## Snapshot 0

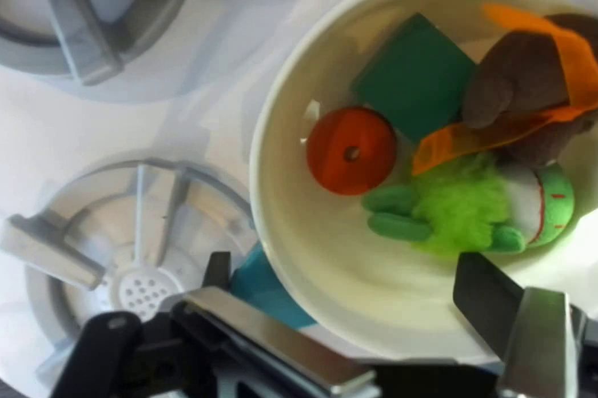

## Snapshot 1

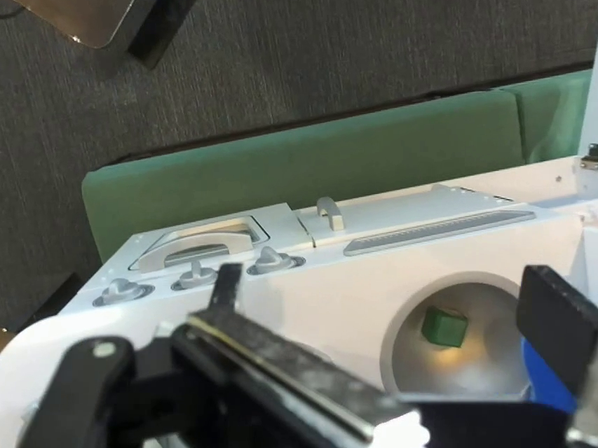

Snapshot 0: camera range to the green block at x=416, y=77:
149 mm
